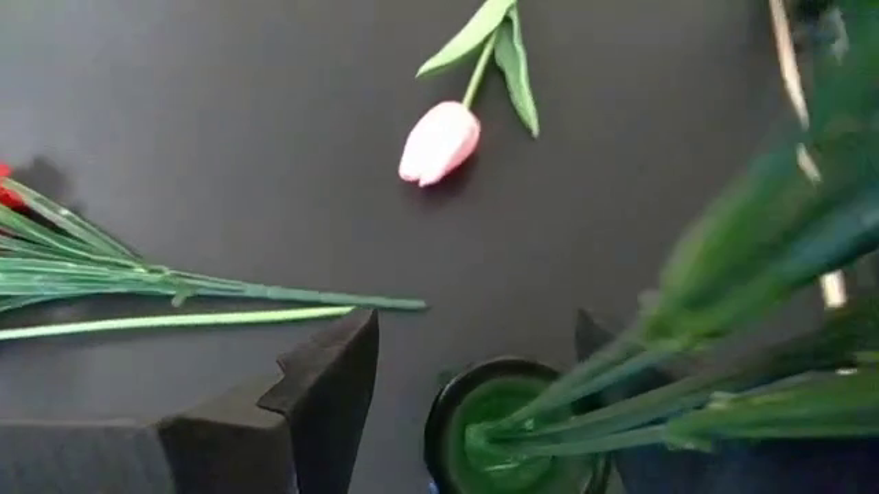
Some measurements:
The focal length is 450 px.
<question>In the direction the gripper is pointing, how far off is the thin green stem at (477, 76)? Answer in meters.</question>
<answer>Still 0.193 meters.</answer>
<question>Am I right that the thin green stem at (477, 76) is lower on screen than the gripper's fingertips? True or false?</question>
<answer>False.</answer>
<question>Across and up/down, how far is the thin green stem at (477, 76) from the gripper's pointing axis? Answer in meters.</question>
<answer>It's 0.010 meters to the right and 0.063 meters up in the gripper's frame.</answer>
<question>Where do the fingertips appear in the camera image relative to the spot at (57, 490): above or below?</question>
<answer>In the camera image, the fingertips are above the spot at (57, 490).</answer>
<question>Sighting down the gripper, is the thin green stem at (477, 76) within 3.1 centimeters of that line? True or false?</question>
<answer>False.</answer>
